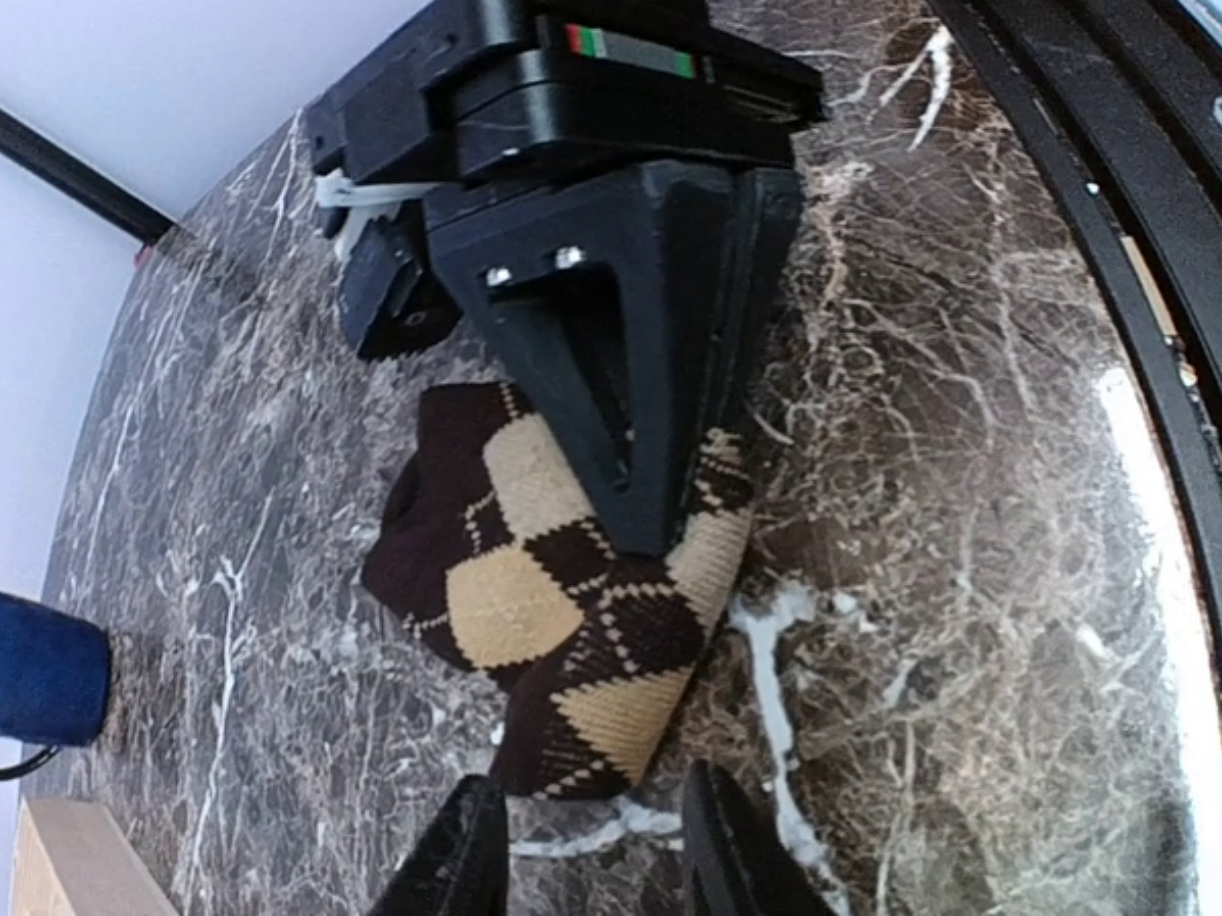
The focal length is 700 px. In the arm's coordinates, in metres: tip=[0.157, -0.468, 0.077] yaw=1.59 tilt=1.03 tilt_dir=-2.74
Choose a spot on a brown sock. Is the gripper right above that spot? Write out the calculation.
Brown sock: pixel (494, 560)
Where the gripper would land: (752, 781)
Error right in the image ≈ -0.056 m
Error up in the image ≈ 0.059 m
Image right, in the arm's axes = (cos(yaw), sin(yaw)) = (cos(1.59), sin(1.59)) = (-0.019, 1.000)
Image up, in the arm's axes = (-sin(yaw), cos(yaw)) = (-1.000, -0.019)
Move = error right × image right + error up × image up = -0.056 × (-0.019, 1.000) + 0.059 × (-1.000, -0.019) = (-0.058, -0.057) m
Goal = tip + move = (0.157, -0.468) + (-0.058, -0.057) = (0.099, -0.525) m
Distance to move = √((-0.058)² + (-0.057)²) = 0.081 m
Lined up (within 0.02 m)? 0.081 ≥ 0.02, so no
